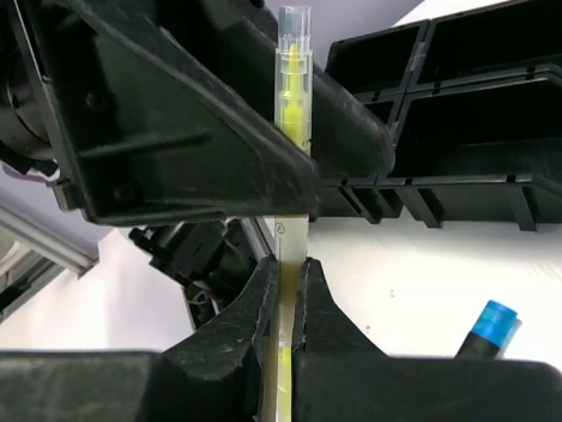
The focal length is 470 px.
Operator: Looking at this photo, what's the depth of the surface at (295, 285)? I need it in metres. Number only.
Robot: 0.117
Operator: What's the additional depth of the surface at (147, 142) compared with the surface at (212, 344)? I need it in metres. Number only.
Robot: 0.065
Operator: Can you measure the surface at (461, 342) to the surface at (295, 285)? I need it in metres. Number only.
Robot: 0.321
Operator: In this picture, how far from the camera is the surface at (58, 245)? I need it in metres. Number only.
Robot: 0.777
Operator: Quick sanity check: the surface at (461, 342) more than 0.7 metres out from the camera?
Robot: No.
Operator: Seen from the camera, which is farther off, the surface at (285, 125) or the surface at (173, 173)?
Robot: surface at (173, 173)
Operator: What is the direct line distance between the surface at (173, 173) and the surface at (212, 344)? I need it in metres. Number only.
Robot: 0.077
